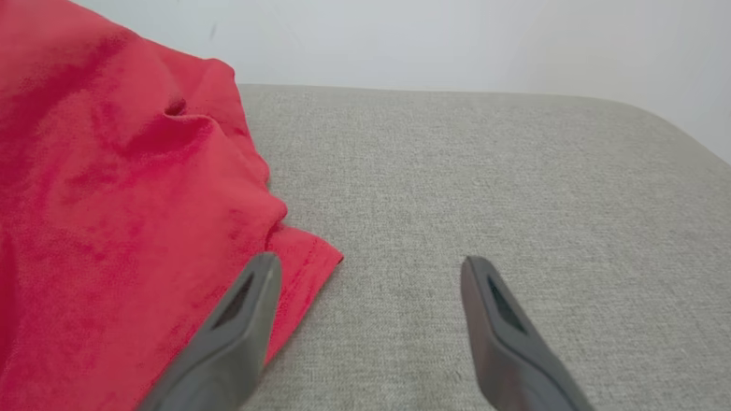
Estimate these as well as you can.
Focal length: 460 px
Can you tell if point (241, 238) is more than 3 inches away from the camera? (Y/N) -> Y
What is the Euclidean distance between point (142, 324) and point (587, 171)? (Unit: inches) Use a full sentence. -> Point (587, 171) lies at a distance from point (142, 324) of about 10.3 inches.
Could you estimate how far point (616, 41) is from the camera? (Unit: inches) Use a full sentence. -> The camera depth at point (616, 41) is 22.1 inches.
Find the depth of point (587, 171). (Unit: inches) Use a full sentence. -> From where the picture was taken, point (587, 171) is about 11.3 inches away.
